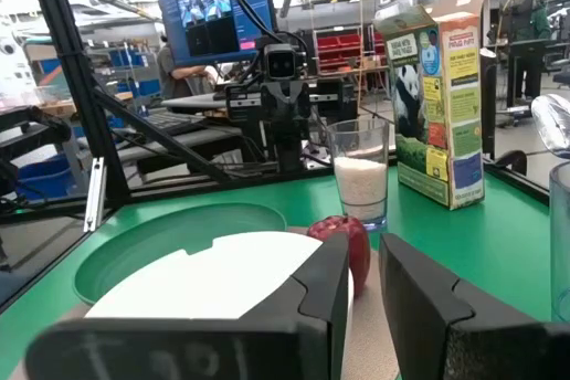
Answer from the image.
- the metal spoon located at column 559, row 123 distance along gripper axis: 7.0 in.
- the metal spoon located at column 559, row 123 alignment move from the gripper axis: 6.5 in right and 0.2 in up.
